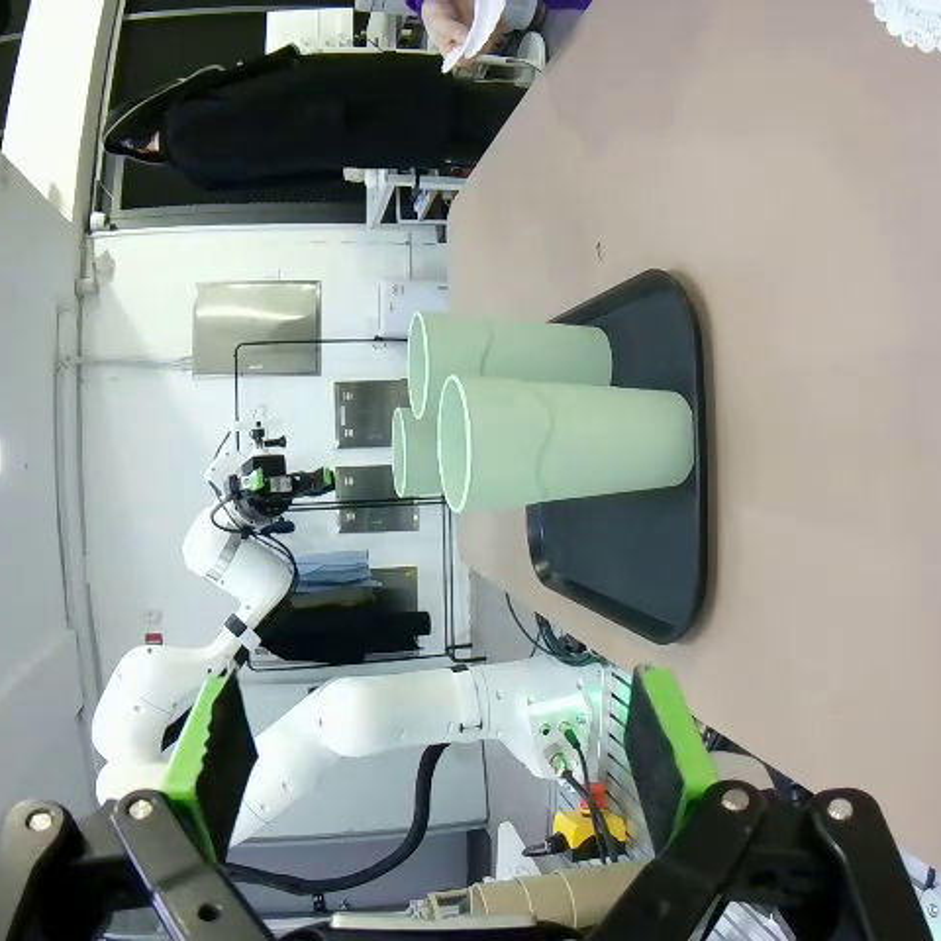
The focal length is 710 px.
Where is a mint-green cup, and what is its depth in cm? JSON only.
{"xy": [518, 442], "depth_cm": 41.3}
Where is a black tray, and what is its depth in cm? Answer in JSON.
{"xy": [622, 553], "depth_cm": 56.1}
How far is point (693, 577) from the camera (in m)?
0.45
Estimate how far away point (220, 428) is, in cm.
421.6
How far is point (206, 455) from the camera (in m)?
4.20
